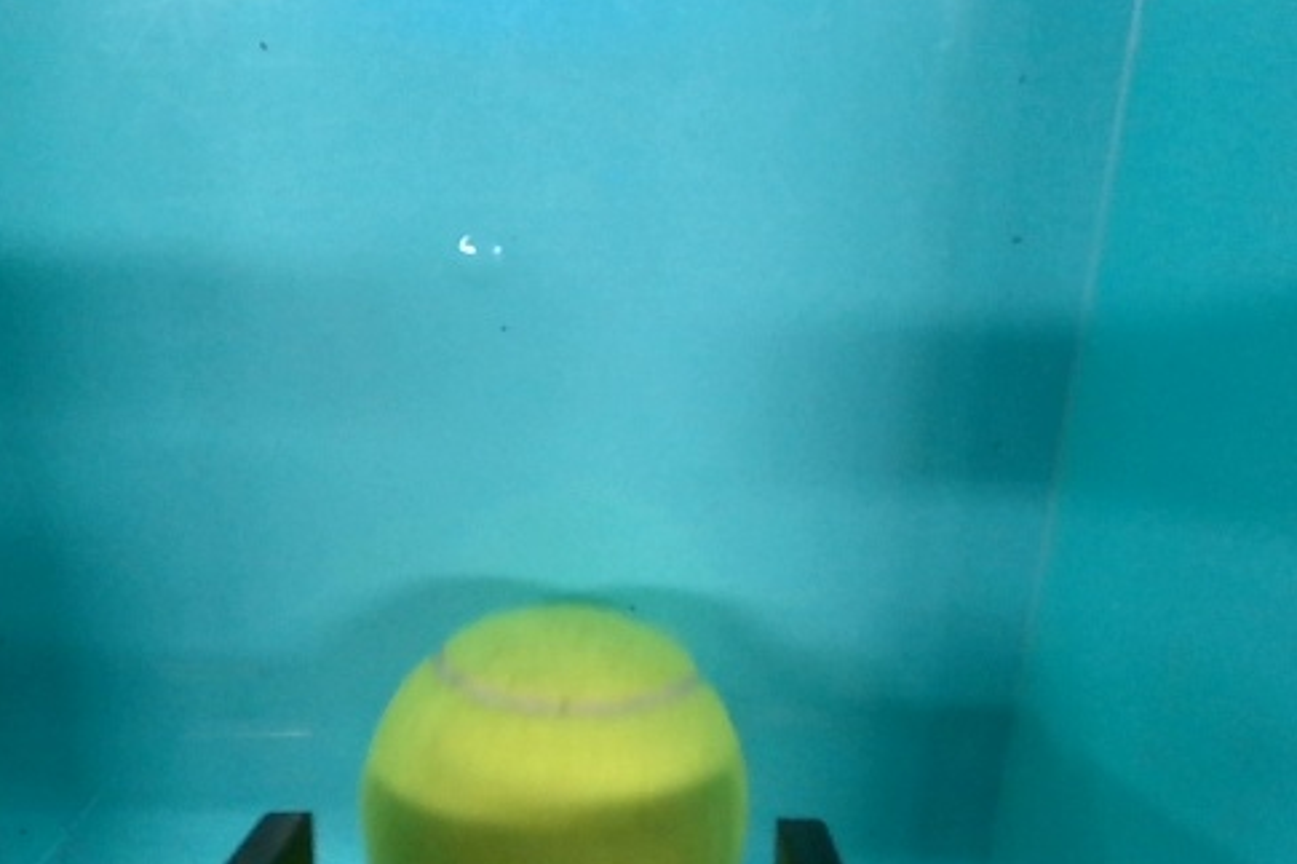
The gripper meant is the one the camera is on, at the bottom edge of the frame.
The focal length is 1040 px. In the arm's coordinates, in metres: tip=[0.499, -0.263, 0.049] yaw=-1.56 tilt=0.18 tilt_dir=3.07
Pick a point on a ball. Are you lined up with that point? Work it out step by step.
Ball: at (552, 811)
Where the gripper would land: (555, 824)
Gap right in the picture ≈ -0.001 m
Gap up in the picture ≈ 0.001 m
Picture right, in the arm's axes = (cos(yaw), sin(yaw)) = (cos(-1.56), sin(-1.56)) = (0.011, -1.000)
Picture up, in the arm's axes = (-sin(yaw), cos(yaw)) = (1.000, 0.011)
Move = gap right · picture right + gap up · picture up = -0.001 · (0.011, -1.000) + 0.001 · (1.000, 0.011) = (0.001, 0.001) m
Goal = tip + move = (0.499, -0.263) + (0.001, 0.001) = (0.500, -0.262) m
Length of the move = √(0.001² + 0.001²) = 0.001 m
Lined up (within 0.02 m)? 0.001 < 0.02, so yes
